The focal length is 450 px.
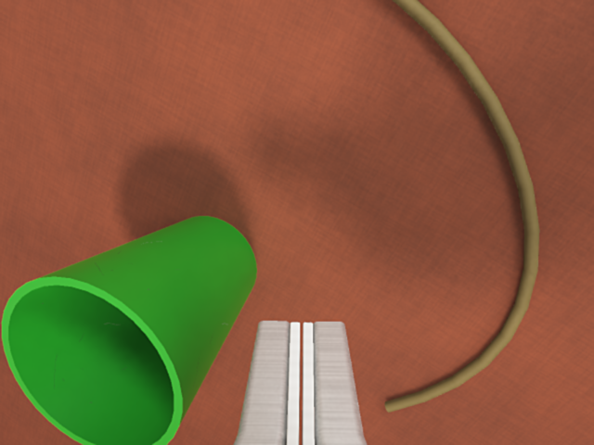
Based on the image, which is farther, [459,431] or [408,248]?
[459,431]

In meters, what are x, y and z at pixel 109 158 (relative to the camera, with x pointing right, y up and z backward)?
(-0.098, 0.034, -0.237)

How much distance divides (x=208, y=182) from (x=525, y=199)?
0.142 meters

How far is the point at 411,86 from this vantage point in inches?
7.11

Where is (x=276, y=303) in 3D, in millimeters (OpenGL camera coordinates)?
(-11, -43, -237)

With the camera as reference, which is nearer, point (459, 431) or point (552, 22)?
point (552, 22)

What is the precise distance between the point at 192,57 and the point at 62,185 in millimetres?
111

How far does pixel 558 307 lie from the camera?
0.634ft

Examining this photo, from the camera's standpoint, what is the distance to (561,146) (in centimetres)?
17.2

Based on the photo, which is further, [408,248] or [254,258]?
[254,258]

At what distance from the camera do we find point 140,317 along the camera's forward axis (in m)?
0.142

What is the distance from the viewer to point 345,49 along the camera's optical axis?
0.602 ft

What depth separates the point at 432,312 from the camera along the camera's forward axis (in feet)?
0.696

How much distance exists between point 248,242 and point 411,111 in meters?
0.101

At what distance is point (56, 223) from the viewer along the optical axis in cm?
26.5

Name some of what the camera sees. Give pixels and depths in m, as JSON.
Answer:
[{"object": "cup", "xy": [109, 352], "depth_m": 0.202}]

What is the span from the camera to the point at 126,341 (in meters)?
0.210

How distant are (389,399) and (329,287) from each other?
0.069m
